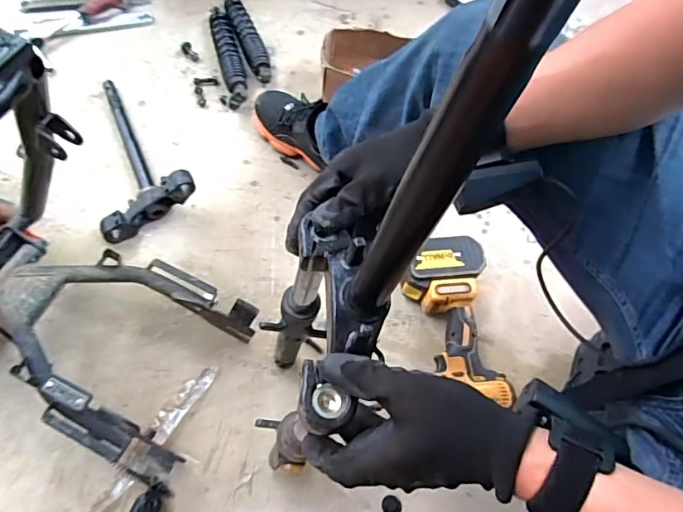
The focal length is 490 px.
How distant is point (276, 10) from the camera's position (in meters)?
1.105

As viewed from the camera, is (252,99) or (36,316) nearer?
(36,316)

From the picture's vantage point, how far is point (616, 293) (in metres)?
0.470

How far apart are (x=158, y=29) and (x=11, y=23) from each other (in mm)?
339

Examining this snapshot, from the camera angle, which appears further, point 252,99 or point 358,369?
point 252,99

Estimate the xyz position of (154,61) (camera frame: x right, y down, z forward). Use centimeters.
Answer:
(-40.4, -41.8, 100.8)

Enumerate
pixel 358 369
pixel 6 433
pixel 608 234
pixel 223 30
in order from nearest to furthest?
pixel 358 369
pixel 608 234
pixel 6 433
pixel 223 30

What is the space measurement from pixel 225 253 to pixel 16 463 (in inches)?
15.85

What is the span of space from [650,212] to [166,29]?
1036 millimetres

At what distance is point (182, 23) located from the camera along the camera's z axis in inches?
42.36

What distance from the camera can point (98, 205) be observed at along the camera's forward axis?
82.8 centimetres

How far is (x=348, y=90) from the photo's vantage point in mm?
701

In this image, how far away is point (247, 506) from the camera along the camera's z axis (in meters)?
0.626

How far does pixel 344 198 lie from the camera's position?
1.307 ft

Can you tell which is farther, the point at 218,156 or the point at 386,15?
the point at 386,15

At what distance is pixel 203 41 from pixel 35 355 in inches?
29.34

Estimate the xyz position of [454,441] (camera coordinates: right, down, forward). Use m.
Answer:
(0.067, 0.112, 0.303)

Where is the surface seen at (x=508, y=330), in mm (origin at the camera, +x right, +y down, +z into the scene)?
(253, 114, 768)

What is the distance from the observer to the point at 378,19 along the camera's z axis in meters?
1.120

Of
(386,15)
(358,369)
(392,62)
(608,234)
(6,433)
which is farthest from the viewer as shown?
(386,15)

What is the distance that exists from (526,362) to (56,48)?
110.9cm

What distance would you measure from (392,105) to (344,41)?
1.467 ft

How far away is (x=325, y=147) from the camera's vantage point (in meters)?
0.767
